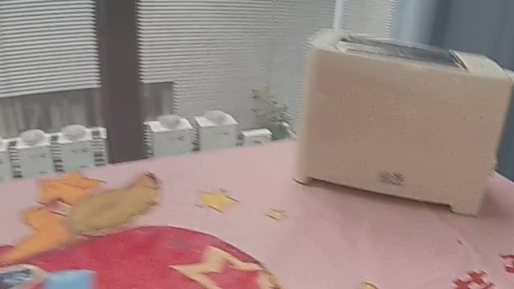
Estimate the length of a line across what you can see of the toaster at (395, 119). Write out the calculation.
True size ≈ 21.8 cm
Opposite edges: (302, 101), (500, 140)
Size in pixels = √((500 - 302)² + (140 - 101)²) = 202 px
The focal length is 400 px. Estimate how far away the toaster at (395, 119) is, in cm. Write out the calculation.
Depth = focal length · true size / size in pixels = 400 · 21.8 / 202 = 43.2 cm
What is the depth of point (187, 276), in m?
0.318
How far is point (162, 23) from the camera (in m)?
0.716
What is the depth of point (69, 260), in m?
0.309
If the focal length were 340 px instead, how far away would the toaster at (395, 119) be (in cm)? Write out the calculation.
Depth = focal length · true size / size in pixels = 340 · 21.8 / 202 = 36.7 cm
